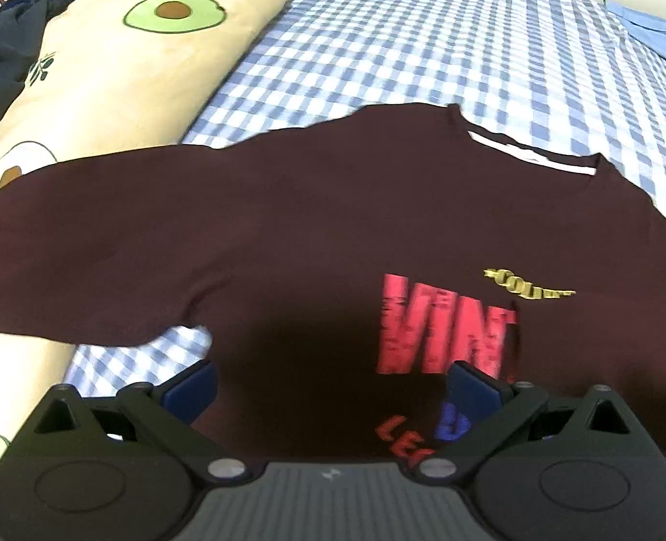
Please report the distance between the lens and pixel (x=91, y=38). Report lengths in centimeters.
The depth is 30.9 cm.
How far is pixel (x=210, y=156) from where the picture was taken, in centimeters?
About 34.9 cm.
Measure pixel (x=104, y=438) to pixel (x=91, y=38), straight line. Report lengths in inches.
roughly 19.3 in
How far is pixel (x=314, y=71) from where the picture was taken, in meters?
Its depth is about 0.443 m.
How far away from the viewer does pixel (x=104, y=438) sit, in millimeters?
Depth: 61 mm.
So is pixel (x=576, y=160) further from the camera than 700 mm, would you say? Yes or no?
No.
